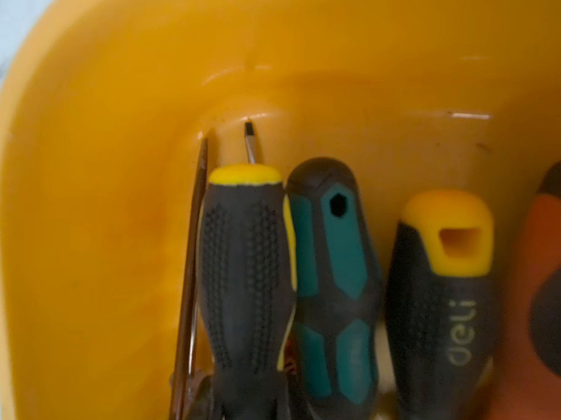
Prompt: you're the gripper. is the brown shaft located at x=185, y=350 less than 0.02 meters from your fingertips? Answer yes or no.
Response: no

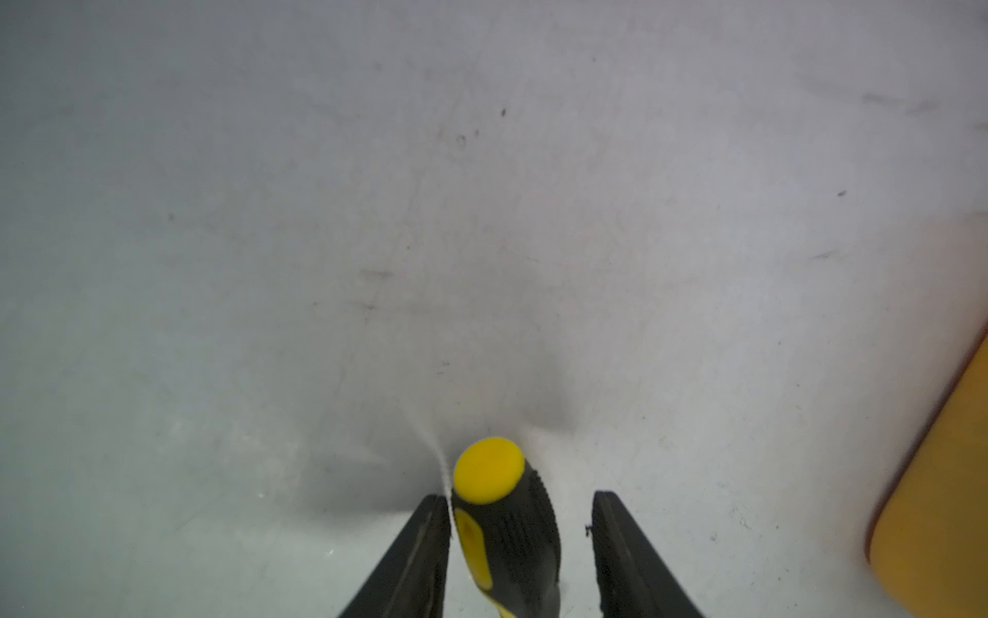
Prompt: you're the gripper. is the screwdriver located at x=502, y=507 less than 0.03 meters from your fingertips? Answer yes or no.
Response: yes

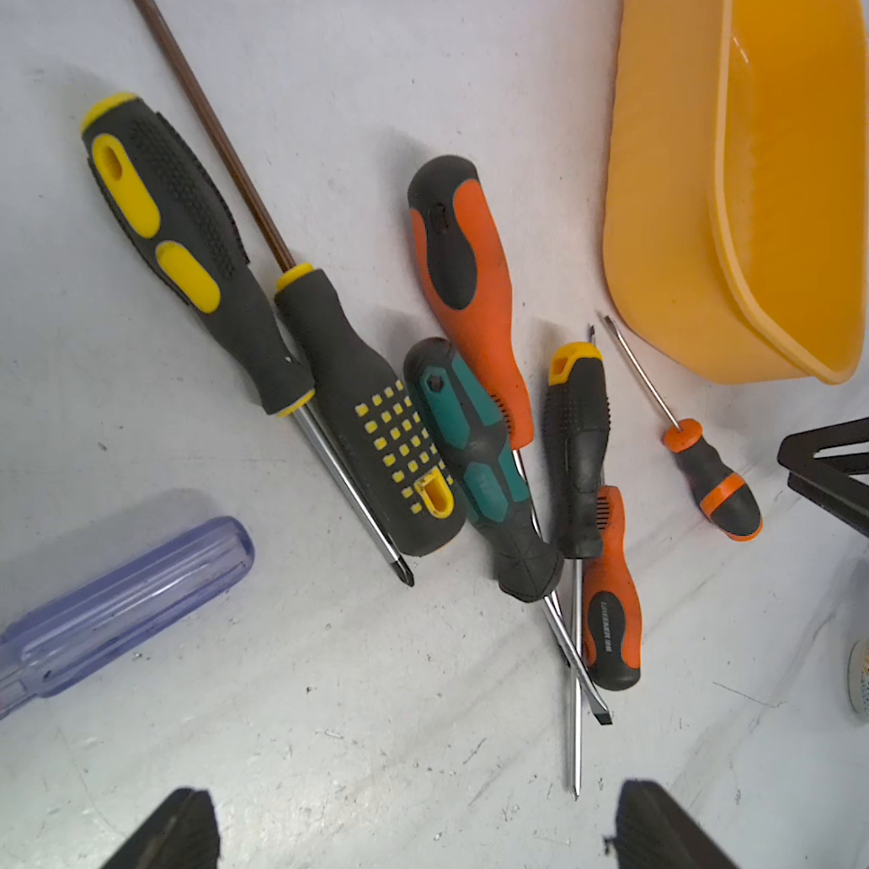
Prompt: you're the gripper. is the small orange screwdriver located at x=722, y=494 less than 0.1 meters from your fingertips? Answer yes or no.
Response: no

